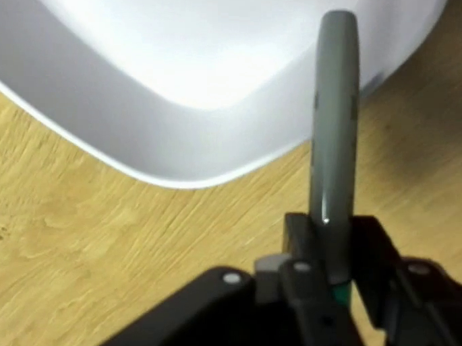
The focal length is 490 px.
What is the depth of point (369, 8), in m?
0.21
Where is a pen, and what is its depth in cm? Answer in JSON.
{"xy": [336, 139], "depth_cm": 15.6}
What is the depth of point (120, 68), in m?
0.26
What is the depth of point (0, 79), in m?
0.20
